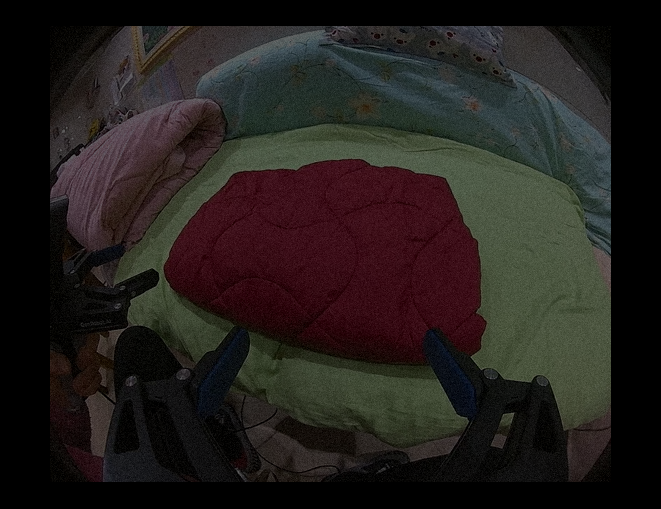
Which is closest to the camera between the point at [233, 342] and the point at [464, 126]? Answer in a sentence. Of the point at [233, 342] and the point at [464, 126], the shallower in depth is the point at [233, 342].
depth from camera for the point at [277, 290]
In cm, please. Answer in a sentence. Seen from the camera, the point at [277, 290] lies at a depth of 23.2 cm.
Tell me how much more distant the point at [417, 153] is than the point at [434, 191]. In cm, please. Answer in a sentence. Measured from the camera, the point at [417, 153] sits behind the point at [434, 191] by 21.6 cm.
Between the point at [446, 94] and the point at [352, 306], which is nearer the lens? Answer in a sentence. For the point at [352, 306] versus the point at [446, 94], closer to the camera is the point at [352, 306].
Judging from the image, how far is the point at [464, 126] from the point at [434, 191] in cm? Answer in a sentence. From the point at [464, 126] to the point at [434, 191] it is 39.1 cm.
